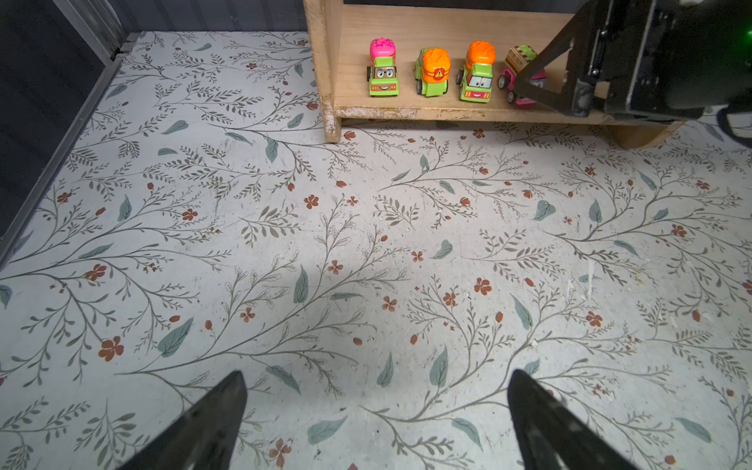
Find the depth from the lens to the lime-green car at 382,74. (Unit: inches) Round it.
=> The depth is 10 in.
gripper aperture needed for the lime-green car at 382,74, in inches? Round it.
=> It's about 1 in across.
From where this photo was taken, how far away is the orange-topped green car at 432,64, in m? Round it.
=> I'd estimate 0.25 m.
